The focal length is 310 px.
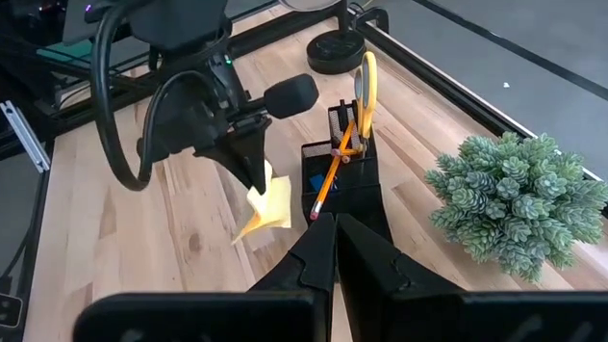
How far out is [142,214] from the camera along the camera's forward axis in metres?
0.504

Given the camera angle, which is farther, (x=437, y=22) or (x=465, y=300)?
(x=437, y=22)

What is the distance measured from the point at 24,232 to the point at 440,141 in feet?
2.294

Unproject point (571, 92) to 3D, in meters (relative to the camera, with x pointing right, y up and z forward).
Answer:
(1.398, 0.407, 1.598)

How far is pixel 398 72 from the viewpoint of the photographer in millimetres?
593

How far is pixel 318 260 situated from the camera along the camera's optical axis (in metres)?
0.070

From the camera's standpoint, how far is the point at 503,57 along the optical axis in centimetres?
187.3

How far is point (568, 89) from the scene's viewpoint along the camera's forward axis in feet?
5.321

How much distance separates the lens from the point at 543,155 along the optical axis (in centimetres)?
27.1

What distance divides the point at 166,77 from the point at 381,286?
0.252 m

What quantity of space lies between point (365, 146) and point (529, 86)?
1.789 m

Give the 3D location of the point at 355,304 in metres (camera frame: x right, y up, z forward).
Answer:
(0.013, -0.034, 0.080)

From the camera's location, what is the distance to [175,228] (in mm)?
473

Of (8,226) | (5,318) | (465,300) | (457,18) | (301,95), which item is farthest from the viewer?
(457,18)

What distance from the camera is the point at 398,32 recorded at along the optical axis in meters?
2.274

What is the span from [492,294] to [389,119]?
51.2cm

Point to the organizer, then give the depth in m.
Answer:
(343, 175), 0.388 m

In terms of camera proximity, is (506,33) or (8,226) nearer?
(8,226)
